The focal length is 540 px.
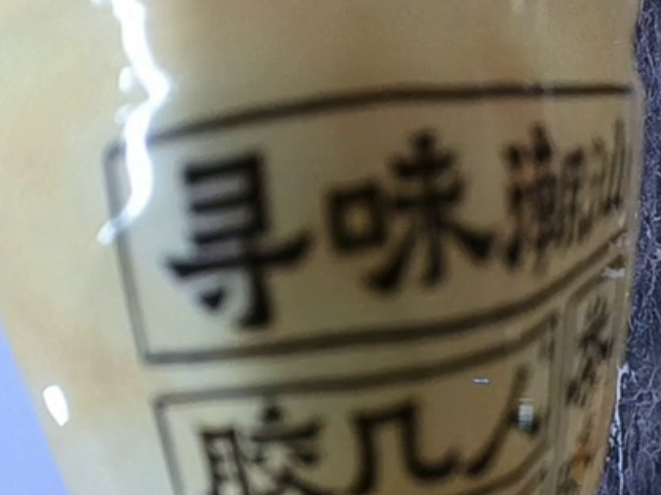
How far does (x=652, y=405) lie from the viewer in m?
0.419

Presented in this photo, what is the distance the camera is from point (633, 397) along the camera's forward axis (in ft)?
1.469

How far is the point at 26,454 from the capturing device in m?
0.527

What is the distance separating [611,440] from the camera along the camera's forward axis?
18.62 inches
